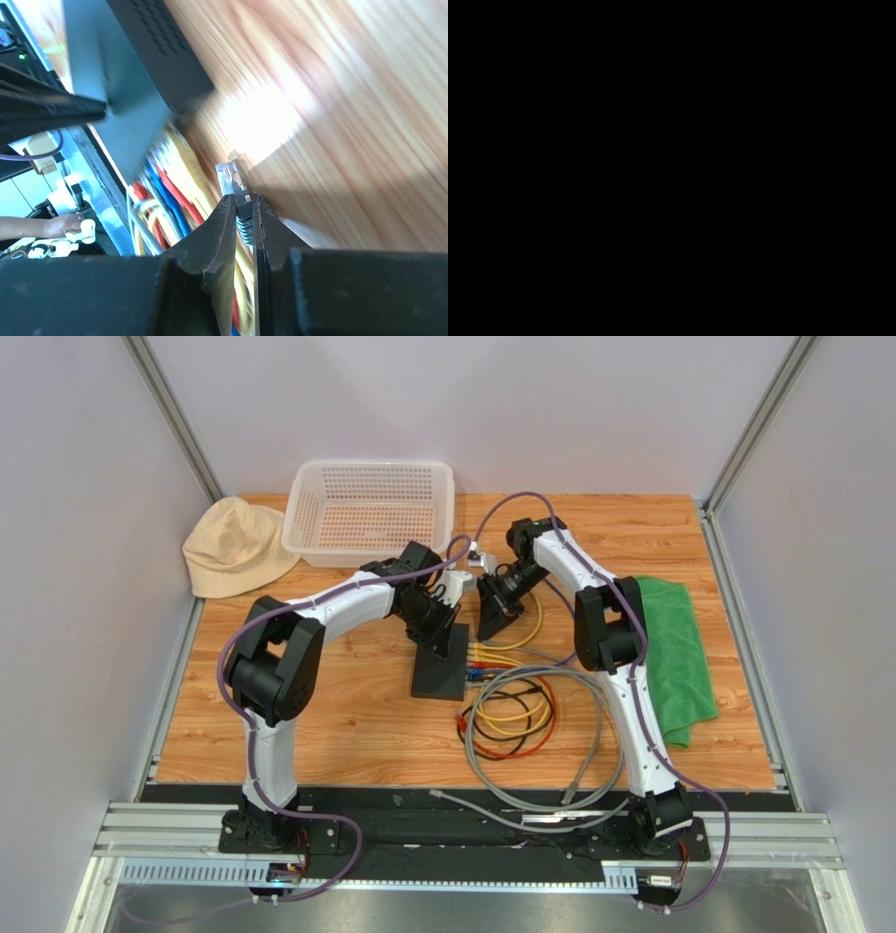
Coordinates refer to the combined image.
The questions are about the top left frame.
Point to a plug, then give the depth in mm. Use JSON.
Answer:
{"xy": [232, 178], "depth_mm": 147}

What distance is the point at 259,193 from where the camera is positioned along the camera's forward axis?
0.149 metres

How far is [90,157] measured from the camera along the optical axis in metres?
0.523

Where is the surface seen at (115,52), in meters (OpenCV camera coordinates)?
(-0.052, -0.056, 0.149)

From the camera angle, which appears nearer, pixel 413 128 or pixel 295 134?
pixel 413 128

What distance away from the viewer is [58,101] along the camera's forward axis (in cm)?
17.5

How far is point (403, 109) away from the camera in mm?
74

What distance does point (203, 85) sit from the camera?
13.7 cm

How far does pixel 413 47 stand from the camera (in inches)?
2.59

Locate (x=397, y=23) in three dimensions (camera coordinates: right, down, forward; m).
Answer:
(0.040, -0.033, 0.066)

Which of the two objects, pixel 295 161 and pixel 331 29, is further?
pixel 295 161

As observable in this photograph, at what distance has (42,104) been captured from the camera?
16.5 centimetres

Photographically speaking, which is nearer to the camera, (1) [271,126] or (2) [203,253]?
(2) [203,253]

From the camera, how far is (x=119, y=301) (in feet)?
0.104

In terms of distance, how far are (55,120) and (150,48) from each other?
3.13 inches

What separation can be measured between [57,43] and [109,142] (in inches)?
7.53

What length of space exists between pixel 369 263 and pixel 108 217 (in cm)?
73.8
